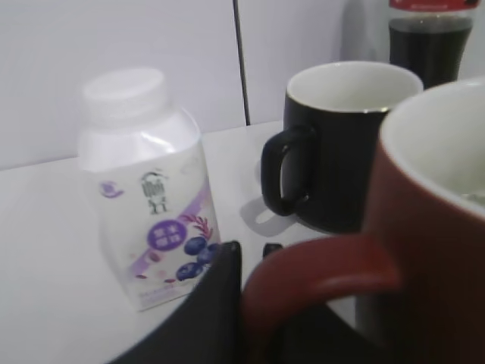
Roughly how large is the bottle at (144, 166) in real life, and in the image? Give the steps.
True span ≈ 12.2 cm
Opposite edges: (119, 71), (179, 295)
Span in the image = √((179 − 119)² + (295 − 71)²) = 232 px
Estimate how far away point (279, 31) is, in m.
0.35
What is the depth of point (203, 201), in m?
0.18
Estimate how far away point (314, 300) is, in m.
0.07
